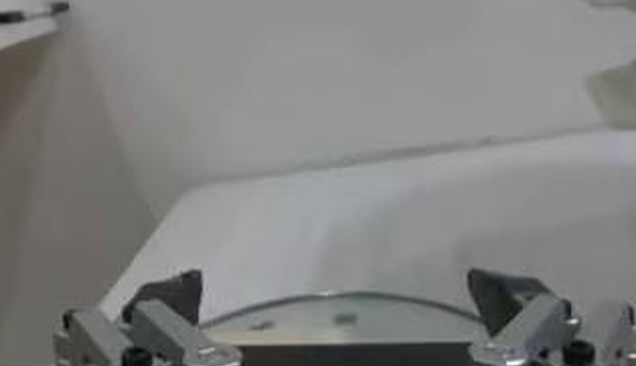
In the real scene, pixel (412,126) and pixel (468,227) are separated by 19.3 cm, point to point.
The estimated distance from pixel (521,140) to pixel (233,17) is 33.0 cm.
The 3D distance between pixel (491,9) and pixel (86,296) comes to 61.6 cm.
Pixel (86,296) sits 87.8 cm from the camera.
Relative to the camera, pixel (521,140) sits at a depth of 70.4 cm.
